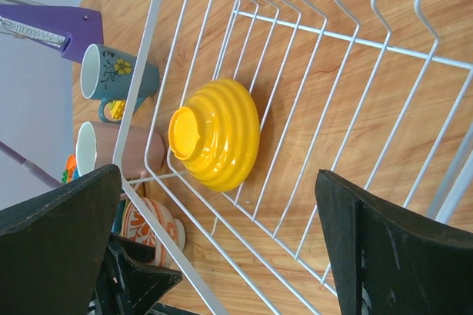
To approach the pink mug from its side facing toward the gripper, should you come in from the left or right, in the camera's view?
right
Would the left arm have the shorter reach to the pink mug, if arms stood at the photo's left and right edges?
yes
